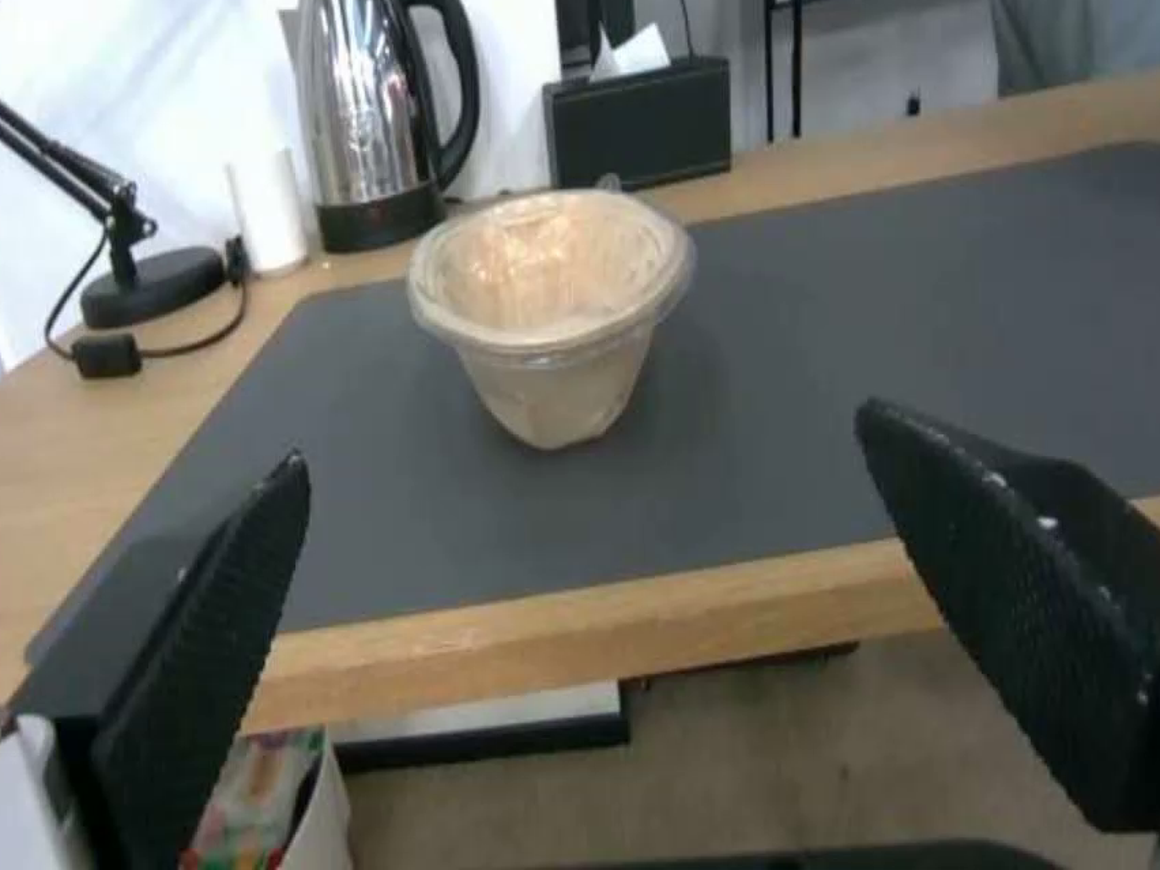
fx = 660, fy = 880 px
Please tell me how long the black tissue box is.
Answer:
Roughly 0.200 m at its longest.
Tell me the distance from the viewpoint to the black tissue box.
Answer:
Roughly 0.705 m.
distance from the beige bowl at (549, 289) to the black tissue box at (654, 125)?
Answer:
roughly 0.361 m
distance camera the beige bowl
Answer:
I'd say 0.409 m.
